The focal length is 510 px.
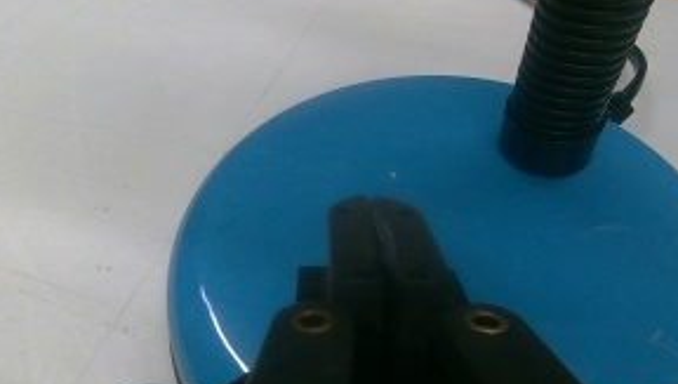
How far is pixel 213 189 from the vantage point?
13.9 centimetres

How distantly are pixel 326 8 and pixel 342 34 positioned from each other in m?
0.026

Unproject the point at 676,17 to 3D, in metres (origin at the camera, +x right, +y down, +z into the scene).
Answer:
(0.151, -0.077, 0.236)

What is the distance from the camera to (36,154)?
18.9cm

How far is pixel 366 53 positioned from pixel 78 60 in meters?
0.130

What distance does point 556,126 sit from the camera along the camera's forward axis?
12.6 cm

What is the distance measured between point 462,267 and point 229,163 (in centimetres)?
7.1

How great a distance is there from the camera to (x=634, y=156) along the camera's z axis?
0.139m

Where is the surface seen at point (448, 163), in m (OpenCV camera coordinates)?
(0.029, -0.007, 0.139)

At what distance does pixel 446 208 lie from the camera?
0.128 m

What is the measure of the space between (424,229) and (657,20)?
8.20 inches

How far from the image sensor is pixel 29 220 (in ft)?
0.545

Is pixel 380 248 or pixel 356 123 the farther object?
pixel 356 123

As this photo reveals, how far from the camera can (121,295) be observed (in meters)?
0.145

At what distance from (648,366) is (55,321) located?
14.6 centimetres

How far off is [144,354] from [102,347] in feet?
0.041

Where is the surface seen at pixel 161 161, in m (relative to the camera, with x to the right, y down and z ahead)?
(-0.064, -0.011, 0.184)

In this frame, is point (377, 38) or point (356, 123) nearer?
point (356, 123)

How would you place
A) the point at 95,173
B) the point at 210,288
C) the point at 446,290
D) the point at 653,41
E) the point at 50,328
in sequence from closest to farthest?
the point at 446,290 → the point at 210,288 → the point at 50,328 → the point at 95,173 → the point at 653,41

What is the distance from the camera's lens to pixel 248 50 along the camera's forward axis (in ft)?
0.761

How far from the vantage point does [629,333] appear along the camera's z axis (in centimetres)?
10.4

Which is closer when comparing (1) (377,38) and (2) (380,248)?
(2) (380,248)

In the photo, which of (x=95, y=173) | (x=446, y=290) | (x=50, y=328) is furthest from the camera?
(x=95, y=173)
